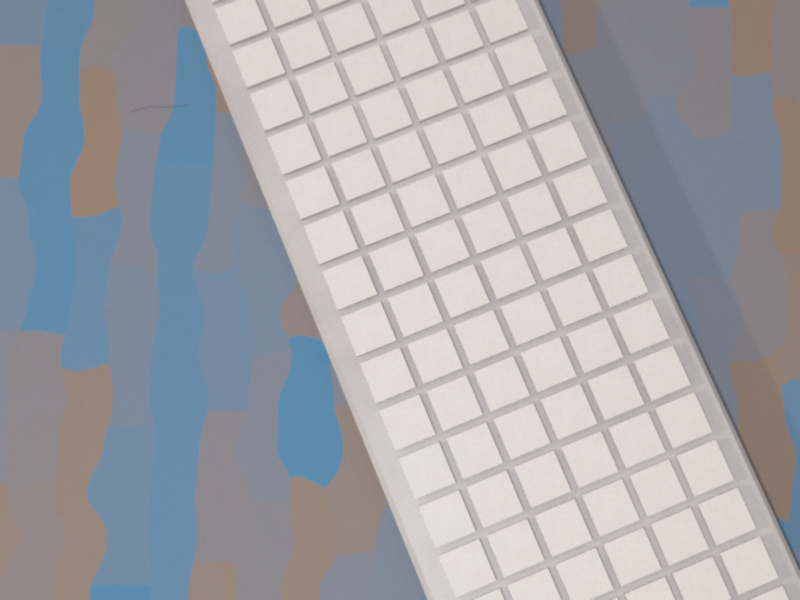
Is point (666, 358) less than 300 millimetres out from the lens? No.
What distance separates point (720, 557) from point (7, 159), in millimeters? Number only. 314
Tell me how far into the scene point (344, 297) sits, measured from the camera. [millimeters] Number only. 478
Estimate how far from the lens point (609, 229) is. [millimeters] Number only. 483
Tell me how far into the scene point (15, 592) sits, measured from the camera. [millimeters] Number only. 474
Distance of point (337, 260) from camera < 1000 millimetres? Yes.
